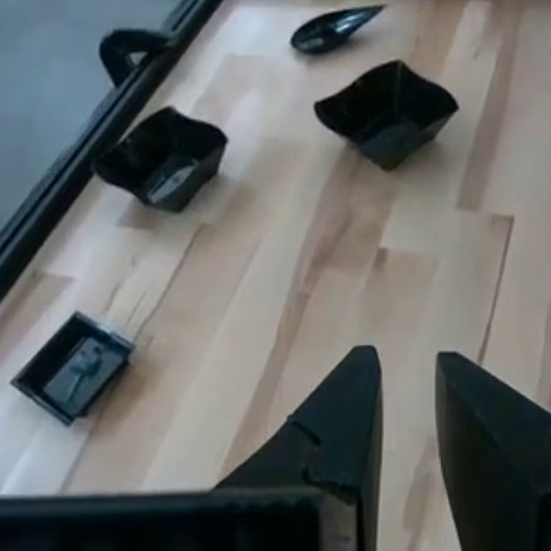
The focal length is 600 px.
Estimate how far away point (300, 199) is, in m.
0.461
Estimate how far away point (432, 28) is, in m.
0.562
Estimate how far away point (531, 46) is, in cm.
52.0
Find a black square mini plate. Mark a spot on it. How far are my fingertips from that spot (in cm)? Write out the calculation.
Where the fingertips would meet: pixel (412, 375), depth ~ 11.0 cm
Black square mini plate: pixel (78, 364), depth ~ 40.1 cm
Forward = object depth - fingertip depth = 40.1 - 11.0 = 29.1 cm
Right of the fingertips ~ -19.9 cm
Down from the fingertips ~ 4.4 cm
Straight-line distance = sqrt(forward**2 + right**2 + down**2) = sqrt(29.1**2 + (-19.9)**2 + 4.4**2) = 35.5 cm
